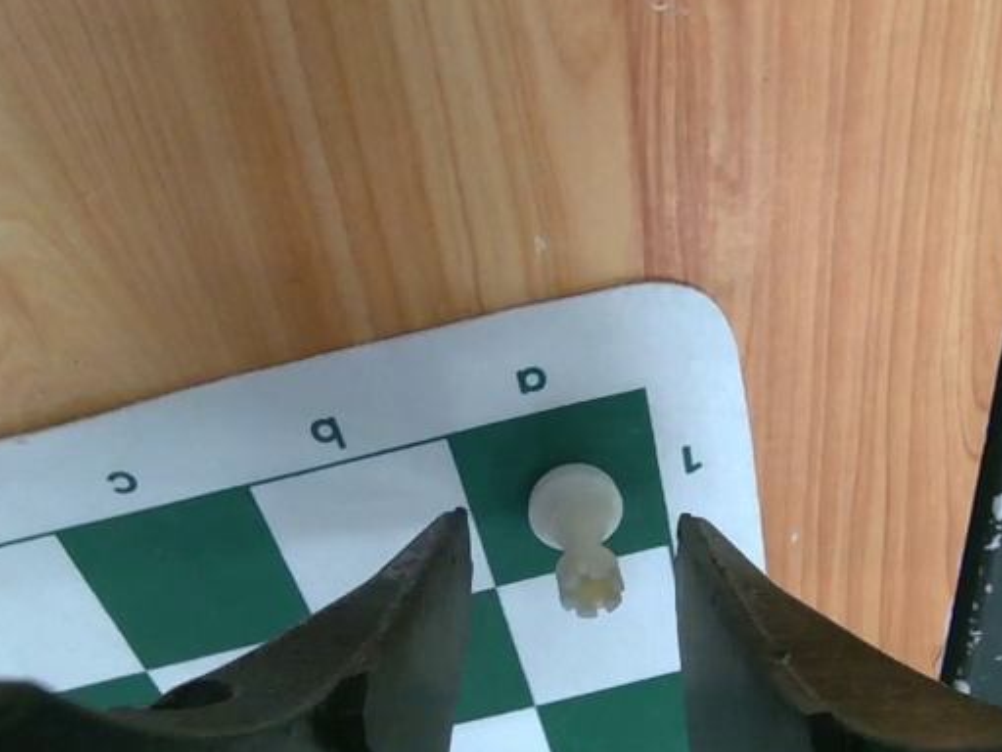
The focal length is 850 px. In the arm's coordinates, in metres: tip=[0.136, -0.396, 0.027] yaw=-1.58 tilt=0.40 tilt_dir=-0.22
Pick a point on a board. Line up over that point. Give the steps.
Board: pixel (91, 555)
Where the gripper would land: (572, 530)
Gap right in the picture ≈ -0.089 m
Gap up in the picture ≈ -0.010 m
Picture right, in the arm's axes = (cos(yaw), sin(yaw)) = (cos(-1.58), sin(-1.58)) = (-0.009, -1.000)
Picture up, in the arm's axes = (-sin(yaw), cos(yaw)) = (1.000, -0.009)
Move = gap right × picture right + gap up × picture up = -0.089 × (-0.009, -1.000) + (-0.010) × (1.000, -0.009) = (-0.009, 0.089) m
Goal = tip + move = (0.136, -0.396) + (-0.009, 0.089) = (0.127, -0.307) m
Length of the move = √((-0.009)² + 0.089²) = 0.089 m
Already lined up (within 0.02 m)? 0.089 ≥ 0.02, so no
